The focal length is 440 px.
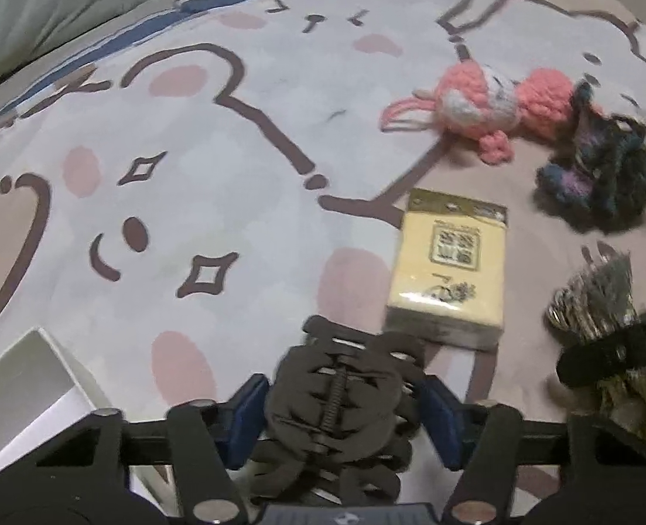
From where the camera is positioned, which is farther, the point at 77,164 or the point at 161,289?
the point at 77,164

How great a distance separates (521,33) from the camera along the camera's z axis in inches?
14.22

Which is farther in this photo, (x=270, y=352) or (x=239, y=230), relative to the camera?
(x=239, y=230)

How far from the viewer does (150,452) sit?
0.090 meters

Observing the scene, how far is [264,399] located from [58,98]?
0.322 metres

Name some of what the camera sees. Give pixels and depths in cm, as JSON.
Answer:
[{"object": "white box", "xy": [24, 382], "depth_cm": 16.5}, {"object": "yellow tissue pack", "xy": [449, 265], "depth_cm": 19.2}]

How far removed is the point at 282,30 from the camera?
1.168 feet

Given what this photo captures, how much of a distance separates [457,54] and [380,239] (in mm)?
219

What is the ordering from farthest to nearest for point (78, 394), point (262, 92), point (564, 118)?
1. point (262, 92)
2. point (564, 118)
3. point (78, 394)

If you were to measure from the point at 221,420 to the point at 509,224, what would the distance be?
0.197m

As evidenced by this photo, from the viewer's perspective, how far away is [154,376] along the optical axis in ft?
0.643

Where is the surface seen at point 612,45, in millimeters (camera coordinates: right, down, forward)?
(314, -245, 361)

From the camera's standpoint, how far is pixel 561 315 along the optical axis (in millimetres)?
180

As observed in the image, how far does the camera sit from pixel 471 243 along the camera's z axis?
0.199m

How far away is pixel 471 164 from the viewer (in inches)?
10.47

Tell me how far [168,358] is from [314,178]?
131 mm

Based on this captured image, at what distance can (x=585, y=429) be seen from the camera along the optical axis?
7.9 cm

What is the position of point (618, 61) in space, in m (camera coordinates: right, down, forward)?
(0.304, -0.216, 0.344)
